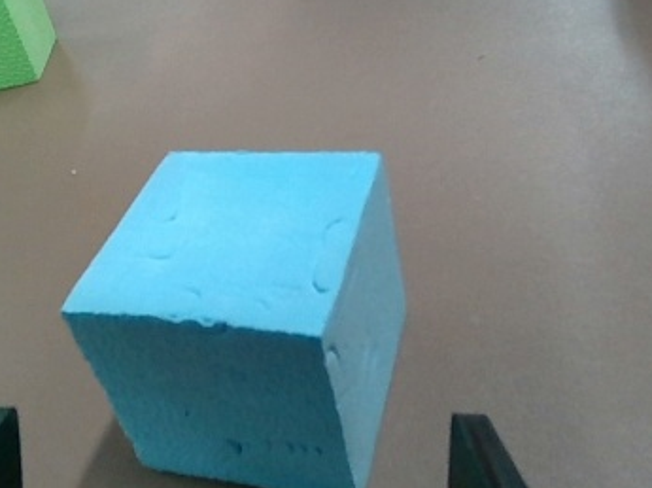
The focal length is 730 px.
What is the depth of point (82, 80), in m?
0.401
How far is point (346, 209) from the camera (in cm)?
16.8
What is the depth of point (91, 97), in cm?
38.1
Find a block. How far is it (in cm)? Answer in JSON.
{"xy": [237, 311], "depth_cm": 14.9}
